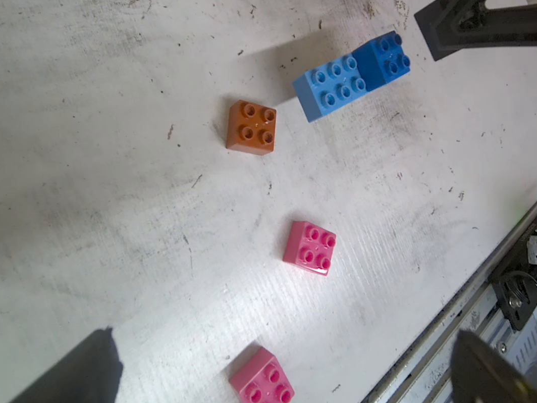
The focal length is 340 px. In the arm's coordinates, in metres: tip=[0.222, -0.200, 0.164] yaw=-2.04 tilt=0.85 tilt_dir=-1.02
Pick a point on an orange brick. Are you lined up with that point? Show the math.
Orange brick: at (251, 128)
Where the gripper would land, going straight down: (166, 287)
Offset right in the picture ≈ 0.046 m
Offset up in the picture ≈ 0.102 m
Picture right, in the arm's axes = (cos(yaw), sin(yaw)) = (cos(-2.04), sin(-2.04)) = (-0.452, -0.892)
Picture up, in the arm's axes = (-sin(yaw), cos(yaw)) = (0.892, -0.452)
Move = offset right * picture right + offset up * picture up = 0.046 * (-0.452, -0.892) + 0.102 * (0.892, -0.452) = (0.070, -0.087) m
Target = tip + move = (0.222, -0.200) + (0.070, -0.087) = (0.292, -0.287) m
Distance to move = sqrt(0.070^2 + (-0.087)^2) = 0.112 m
Lined up (within 0.02 m)? 0.112 >= 0.02, so no
